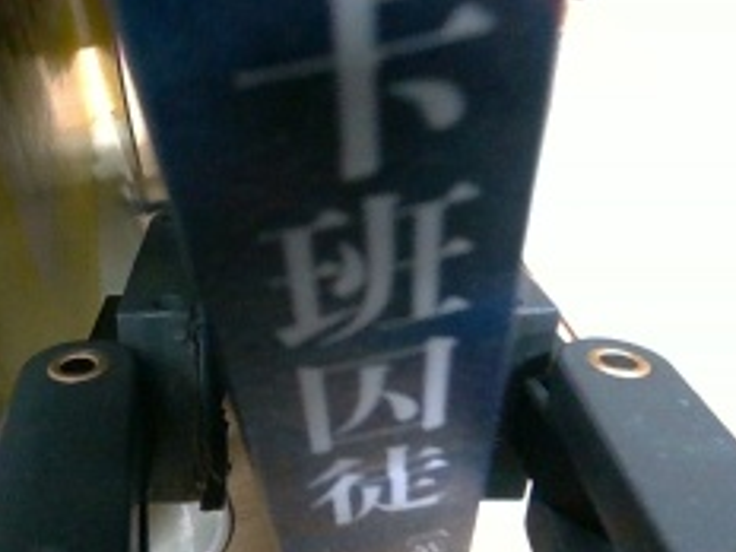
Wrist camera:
Query: Which is further off, the surface at [677, 131] or the surface at [499, 534]?
Result: the surface at [677, 131]
Query: How far away does the surface at [540, 315] sit from the point where this was shot?
Result: 8.5 centimetres
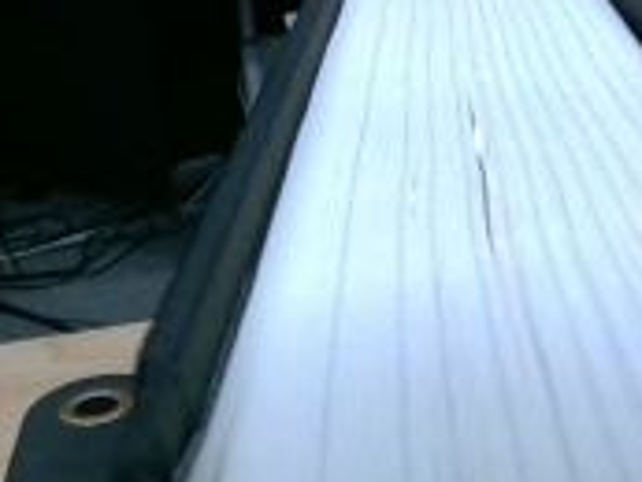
Query: Which is further off, the surface at [5, 450] or the surface at [146, 153]?
Result: the surface at [146, 153]
Query: How far away does the surface at [157, 187] sit from the point where this was shot?
Result: 176.3 centimetres
